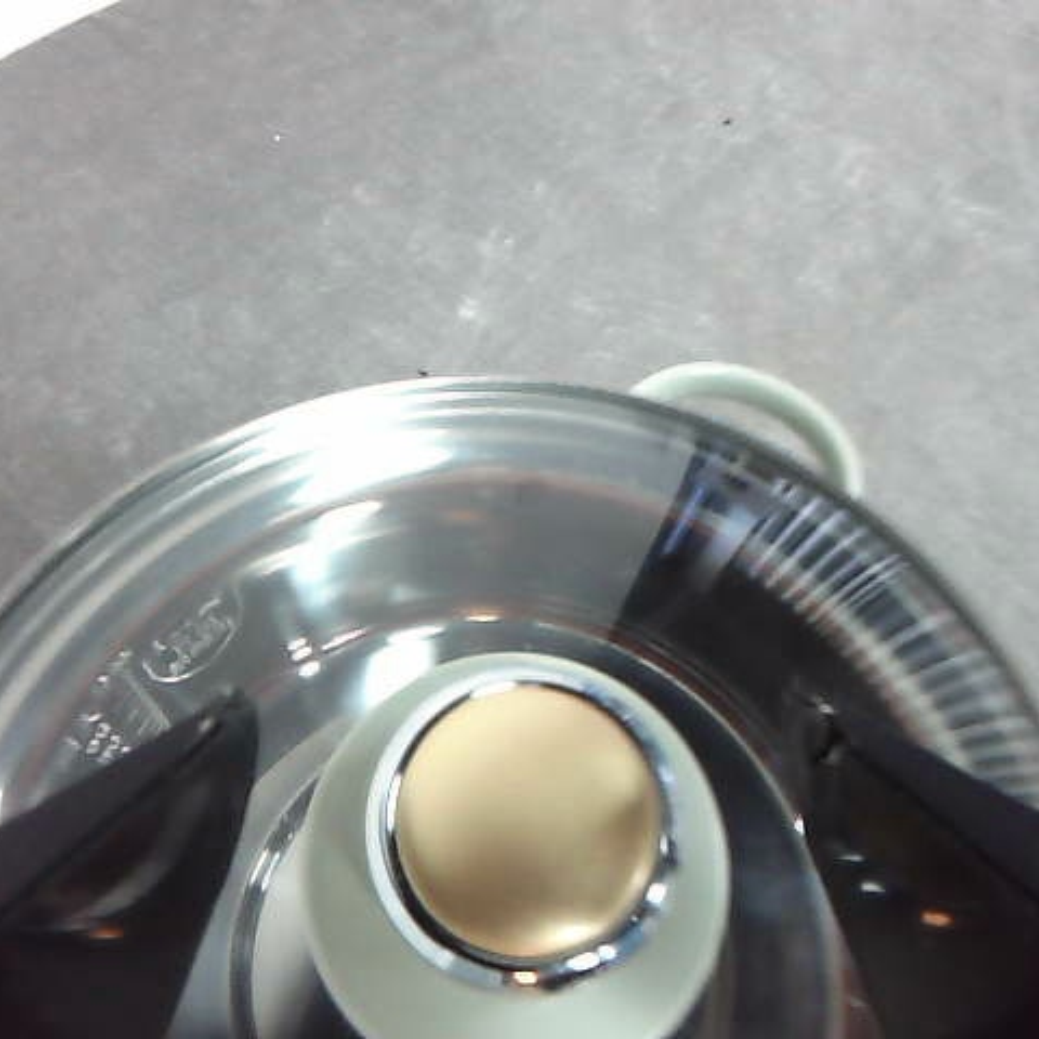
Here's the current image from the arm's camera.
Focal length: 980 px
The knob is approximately 3.7 centimeters in width.
